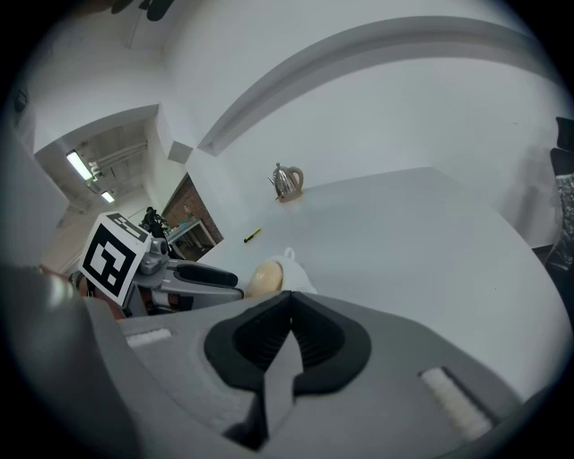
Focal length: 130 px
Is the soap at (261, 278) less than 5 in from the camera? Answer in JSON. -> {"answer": false}
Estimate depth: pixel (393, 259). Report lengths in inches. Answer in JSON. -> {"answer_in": 8.1}
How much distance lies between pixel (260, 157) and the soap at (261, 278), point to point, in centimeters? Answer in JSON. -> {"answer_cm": 98.9}
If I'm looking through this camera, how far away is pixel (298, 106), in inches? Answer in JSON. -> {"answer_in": 25.0}
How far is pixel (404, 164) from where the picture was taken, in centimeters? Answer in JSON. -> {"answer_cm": 55.8}
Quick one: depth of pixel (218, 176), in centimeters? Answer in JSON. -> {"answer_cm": 120.2}
